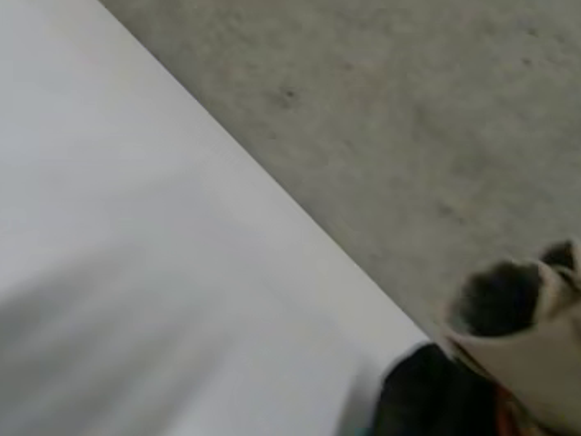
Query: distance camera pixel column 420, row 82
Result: 0.65 meters
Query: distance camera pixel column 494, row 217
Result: 0.66 meters
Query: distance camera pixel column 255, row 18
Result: 0.67 meters
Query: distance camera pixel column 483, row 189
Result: 0.66 meters
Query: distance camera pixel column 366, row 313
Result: 0.61 meters
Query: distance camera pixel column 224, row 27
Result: 0.68 meters
